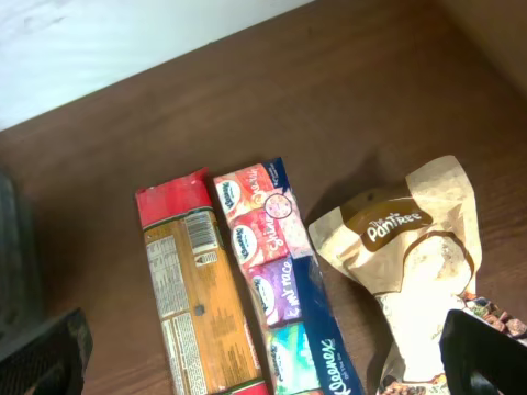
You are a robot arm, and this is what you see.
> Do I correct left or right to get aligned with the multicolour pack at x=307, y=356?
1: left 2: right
2
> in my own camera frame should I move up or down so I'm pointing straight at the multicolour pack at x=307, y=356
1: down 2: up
1
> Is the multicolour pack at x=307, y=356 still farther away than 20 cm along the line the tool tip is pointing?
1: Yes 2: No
2
